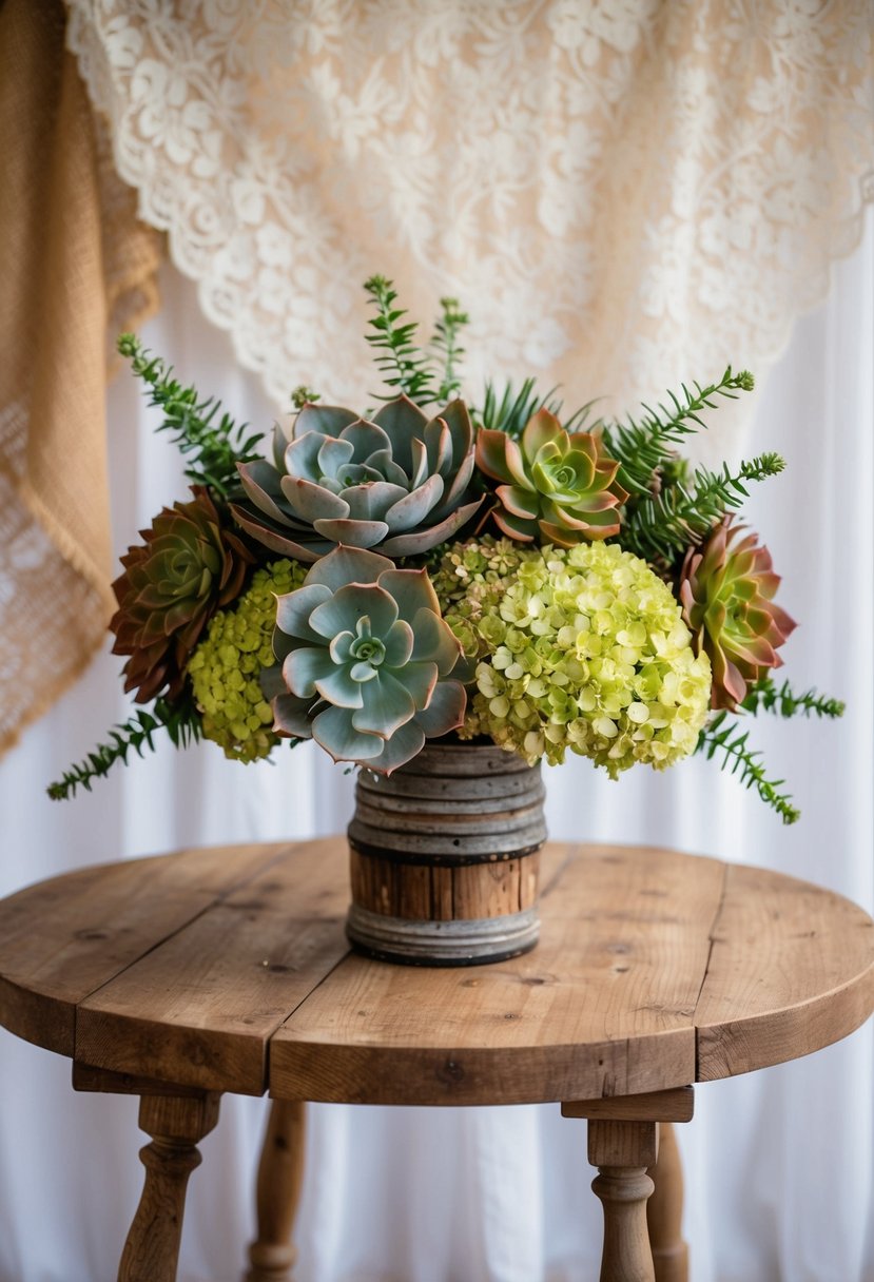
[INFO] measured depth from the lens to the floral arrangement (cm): 114.9
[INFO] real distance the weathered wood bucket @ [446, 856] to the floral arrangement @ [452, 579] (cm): 18.0
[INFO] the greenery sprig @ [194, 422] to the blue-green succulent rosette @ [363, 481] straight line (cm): 15.3
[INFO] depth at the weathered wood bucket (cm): 119.8
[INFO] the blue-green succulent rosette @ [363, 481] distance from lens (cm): 113.4
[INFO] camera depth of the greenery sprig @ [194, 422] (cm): 122.8
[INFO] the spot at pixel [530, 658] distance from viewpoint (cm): 109.7
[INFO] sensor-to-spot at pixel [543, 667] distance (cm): 109.6
